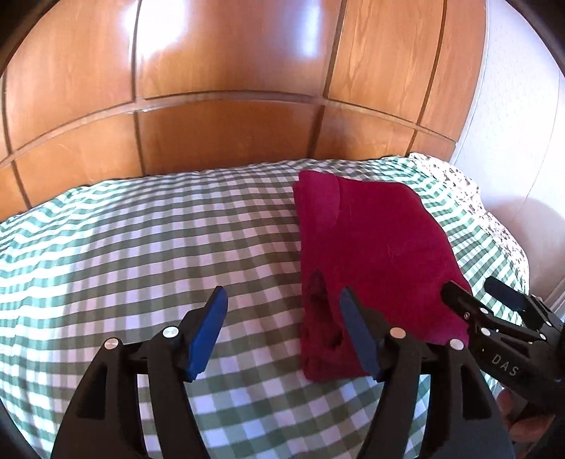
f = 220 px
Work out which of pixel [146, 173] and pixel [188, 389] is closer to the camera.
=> pixel [188, 389]
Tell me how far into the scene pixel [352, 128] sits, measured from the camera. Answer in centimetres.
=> 49.5 centimetres
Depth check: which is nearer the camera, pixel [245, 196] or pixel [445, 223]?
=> pixel [245, 196]
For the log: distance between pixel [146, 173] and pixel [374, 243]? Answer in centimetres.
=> 44.4 centimetres
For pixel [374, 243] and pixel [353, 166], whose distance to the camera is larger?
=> pixel [353, 166]
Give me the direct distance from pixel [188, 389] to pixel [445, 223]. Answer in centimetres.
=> 53.7 centimetres
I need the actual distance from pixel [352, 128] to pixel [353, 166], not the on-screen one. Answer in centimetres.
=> 12.5 centimetres
